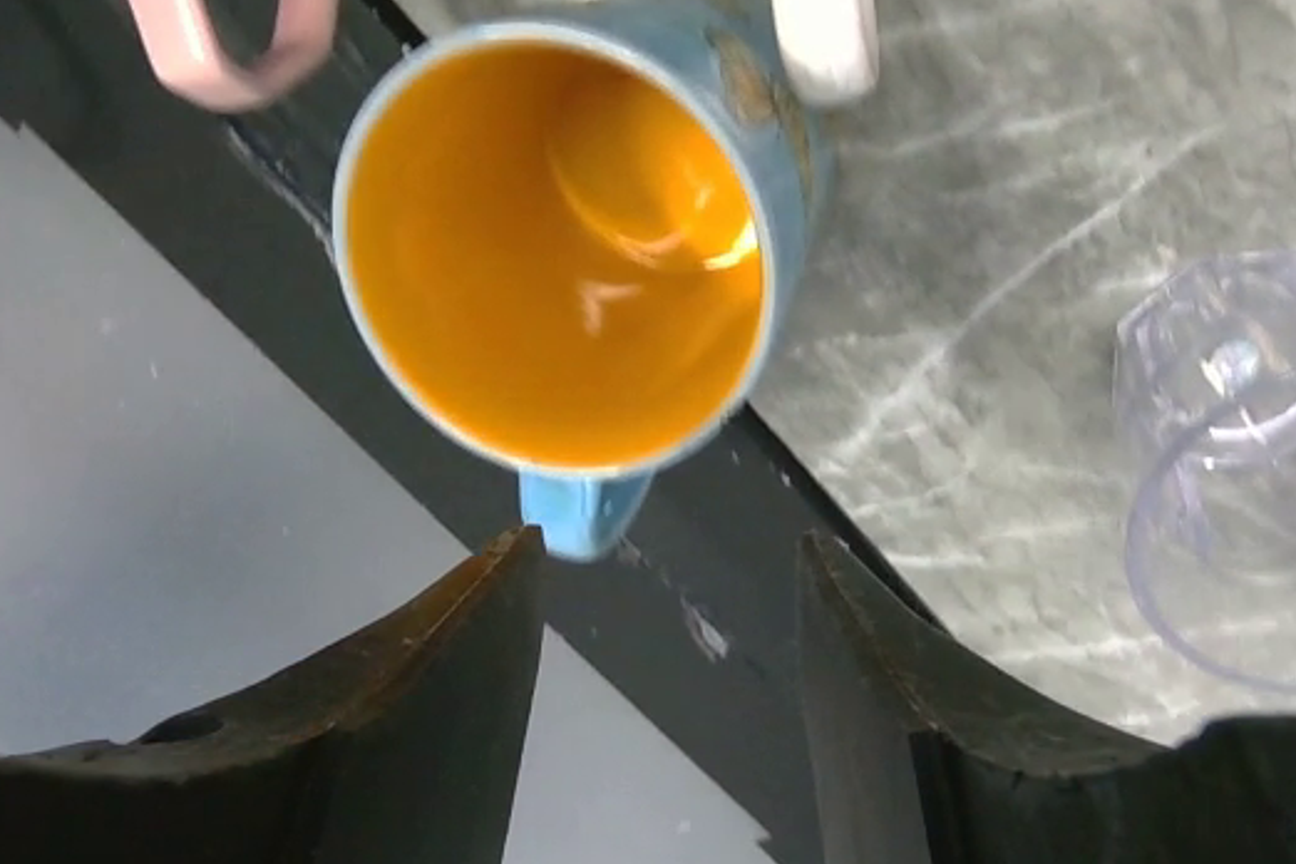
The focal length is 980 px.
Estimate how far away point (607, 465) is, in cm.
19.3
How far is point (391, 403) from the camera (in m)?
0.335
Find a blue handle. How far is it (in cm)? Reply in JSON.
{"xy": [584, 517], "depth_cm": 22.0}
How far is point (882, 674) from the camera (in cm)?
8.9
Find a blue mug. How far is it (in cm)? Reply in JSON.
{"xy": [577, 189], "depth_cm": 25.3}
